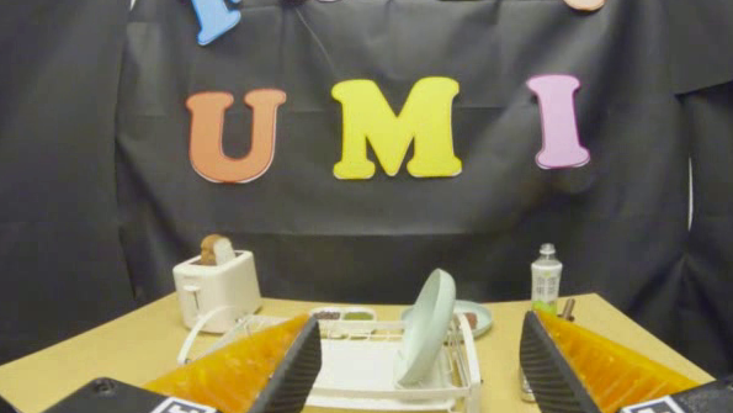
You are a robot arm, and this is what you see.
From where the picture was taken, the spot at column 518, row 377 is about 0.529 m away.
Of the spot at column 702, row 3 and the spot at column 101, row 77, the more distant from the viewpoint is the spot at column 101, row 77.
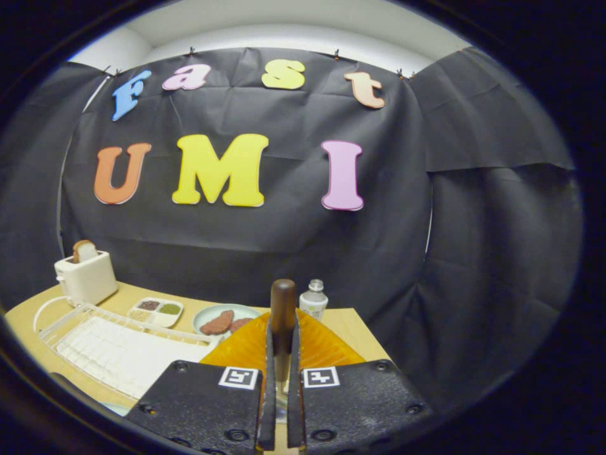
From where the picture was taken, the spot at column 339, row 172 is about 0.711 m away.
Of the spot at column 324, row 283 and the spot at column 204, row 333, the more distant from the viewpoint is the spot at column 324, row 283.
